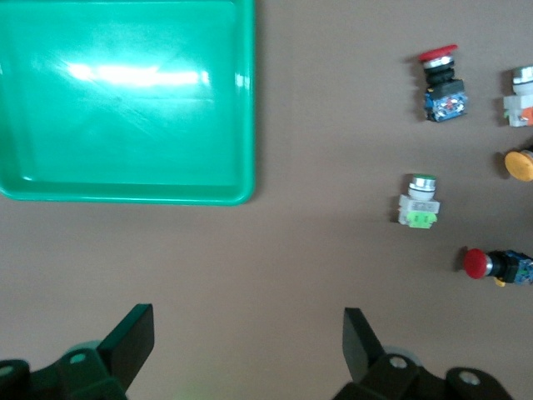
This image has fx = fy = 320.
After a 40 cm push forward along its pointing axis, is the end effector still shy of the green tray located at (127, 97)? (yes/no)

no

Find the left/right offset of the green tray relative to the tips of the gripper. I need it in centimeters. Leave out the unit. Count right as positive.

-16.4

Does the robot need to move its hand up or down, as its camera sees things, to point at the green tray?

up

